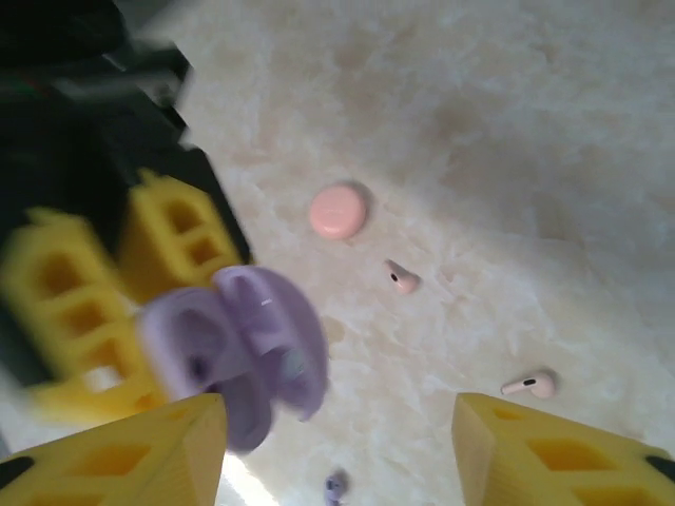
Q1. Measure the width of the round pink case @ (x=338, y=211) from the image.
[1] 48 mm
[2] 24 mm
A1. [1]

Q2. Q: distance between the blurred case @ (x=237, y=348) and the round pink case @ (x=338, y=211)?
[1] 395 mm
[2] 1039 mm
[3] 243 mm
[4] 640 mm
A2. [3]

